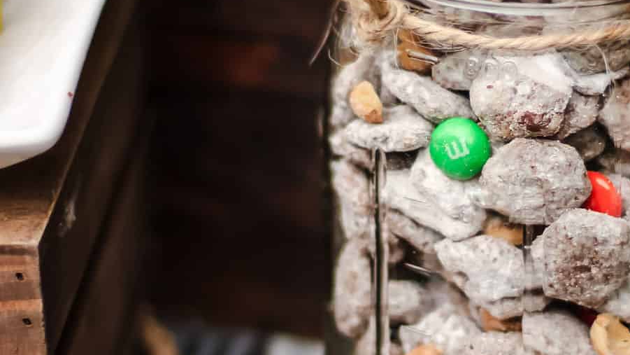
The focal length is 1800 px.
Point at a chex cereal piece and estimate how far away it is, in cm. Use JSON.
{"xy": [535, 181], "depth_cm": 40.4}
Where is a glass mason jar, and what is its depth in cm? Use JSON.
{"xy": [536, 185], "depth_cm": 40.5}
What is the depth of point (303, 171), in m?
0.553
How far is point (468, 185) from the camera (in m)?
0.413
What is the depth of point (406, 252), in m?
0.433
